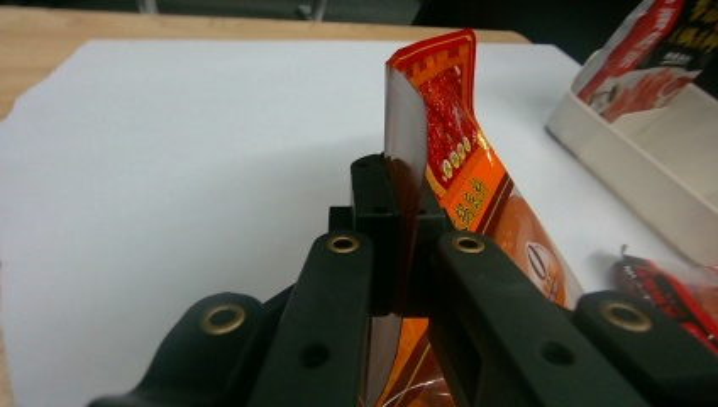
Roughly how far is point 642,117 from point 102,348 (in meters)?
0.538

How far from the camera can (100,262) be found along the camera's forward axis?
0.577 ft

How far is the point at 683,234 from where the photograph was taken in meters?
0.339

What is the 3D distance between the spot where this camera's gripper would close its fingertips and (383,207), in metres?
0.019

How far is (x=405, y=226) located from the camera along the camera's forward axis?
8.3 cm

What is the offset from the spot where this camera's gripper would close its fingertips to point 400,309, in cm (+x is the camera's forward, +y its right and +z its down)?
(-2.2, 0.5, 2.9)

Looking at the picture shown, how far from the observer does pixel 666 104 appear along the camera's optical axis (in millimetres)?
425

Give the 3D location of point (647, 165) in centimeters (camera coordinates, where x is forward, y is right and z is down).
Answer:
(34.8, 27.6, -3.7)

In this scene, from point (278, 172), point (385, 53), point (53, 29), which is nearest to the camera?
point (278, 172)

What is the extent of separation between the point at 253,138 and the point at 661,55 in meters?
0.415

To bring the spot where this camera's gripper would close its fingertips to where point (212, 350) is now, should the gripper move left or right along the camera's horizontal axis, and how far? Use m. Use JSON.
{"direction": "left", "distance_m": 0.026}

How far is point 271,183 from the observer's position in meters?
0.244

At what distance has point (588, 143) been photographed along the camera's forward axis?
0.390 meters

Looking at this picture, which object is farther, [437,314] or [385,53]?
[385,53]

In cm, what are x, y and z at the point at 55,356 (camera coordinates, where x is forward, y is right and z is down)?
(14.7, -12.2, 6.1)

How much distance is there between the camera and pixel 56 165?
0.658ft

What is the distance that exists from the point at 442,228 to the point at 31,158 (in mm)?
230

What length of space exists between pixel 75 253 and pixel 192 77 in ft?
0.546

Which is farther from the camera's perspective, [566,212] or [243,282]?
[566,212]

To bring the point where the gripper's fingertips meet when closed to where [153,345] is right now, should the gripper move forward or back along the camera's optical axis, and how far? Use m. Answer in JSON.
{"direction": "forward", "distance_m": 0.053}

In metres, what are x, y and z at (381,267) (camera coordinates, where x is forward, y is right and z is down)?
(0.087, 0.005, 0.015)

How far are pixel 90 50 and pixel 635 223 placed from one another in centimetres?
50.4

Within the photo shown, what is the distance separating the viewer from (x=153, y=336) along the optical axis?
0.163 m

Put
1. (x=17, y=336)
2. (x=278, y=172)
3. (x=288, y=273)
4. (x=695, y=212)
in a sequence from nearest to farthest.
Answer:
(x=17, y=336) → (x=288, y=273) → (x=278, y=172) → (x=695, y=212)

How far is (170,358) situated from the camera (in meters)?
0.051

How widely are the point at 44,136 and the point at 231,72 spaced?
0.142m

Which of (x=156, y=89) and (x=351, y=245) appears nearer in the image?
(x=351, y=245)
